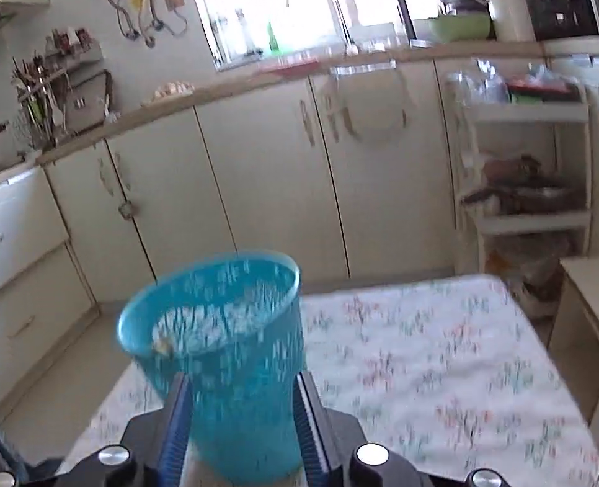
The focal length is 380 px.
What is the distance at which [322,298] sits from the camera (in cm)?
52.5

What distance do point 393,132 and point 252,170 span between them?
457 millimetres

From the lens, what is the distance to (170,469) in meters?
0.071

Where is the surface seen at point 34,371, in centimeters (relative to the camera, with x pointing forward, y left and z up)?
(112.0, 98.8, -46.1)

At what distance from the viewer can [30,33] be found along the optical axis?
1475 millimetres

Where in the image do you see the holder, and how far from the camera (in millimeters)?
(226, 365), 208 millimeters

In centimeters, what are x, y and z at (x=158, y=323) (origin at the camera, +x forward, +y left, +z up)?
(28.5, 11.2, -6.3)

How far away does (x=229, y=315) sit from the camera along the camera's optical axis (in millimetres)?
322

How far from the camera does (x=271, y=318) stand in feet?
0.717

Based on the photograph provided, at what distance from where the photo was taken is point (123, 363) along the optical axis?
46.53 inches

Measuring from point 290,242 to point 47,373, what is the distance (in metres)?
1.073

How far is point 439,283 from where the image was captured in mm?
493

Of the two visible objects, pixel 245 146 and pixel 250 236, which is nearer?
pixel 245 146

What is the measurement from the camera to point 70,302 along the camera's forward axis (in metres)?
1.377

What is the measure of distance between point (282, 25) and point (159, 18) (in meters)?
0.567

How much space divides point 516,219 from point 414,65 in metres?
0.500

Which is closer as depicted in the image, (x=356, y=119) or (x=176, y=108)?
(x=356, y=119)

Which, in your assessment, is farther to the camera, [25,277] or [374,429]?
[25,277]
